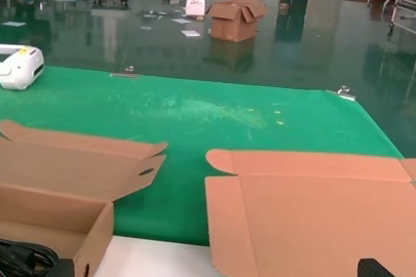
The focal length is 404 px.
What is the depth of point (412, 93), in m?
3.265
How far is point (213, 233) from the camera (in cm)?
40.9
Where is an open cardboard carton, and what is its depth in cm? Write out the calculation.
Pixel: (236, 19)
Edge pixels: (211, 18), (260, 18)
Span in pixels = 260 - 211 = 49 px
Physical span: about 51.8 cm
Depth = focal length * physical span / span in pixels = 404 * 51.8 / 49 = 427.1 cm
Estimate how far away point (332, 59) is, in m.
3.940
